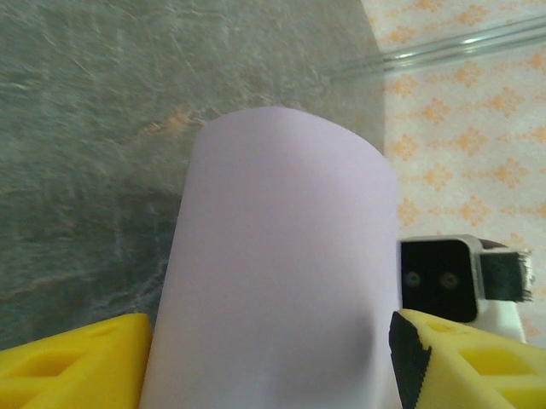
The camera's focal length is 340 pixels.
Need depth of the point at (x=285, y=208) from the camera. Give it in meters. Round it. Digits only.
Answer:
0.09
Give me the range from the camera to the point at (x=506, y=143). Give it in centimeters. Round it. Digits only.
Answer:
64
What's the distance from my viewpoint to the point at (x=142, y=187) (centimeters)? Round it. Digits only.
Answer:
15
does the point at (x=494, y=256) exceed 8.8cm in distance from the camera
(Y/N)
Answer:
Y
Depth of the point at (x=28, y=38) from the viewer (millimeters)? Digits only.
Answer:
113
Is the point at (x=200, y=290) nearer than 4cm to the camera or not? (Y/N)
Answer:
N
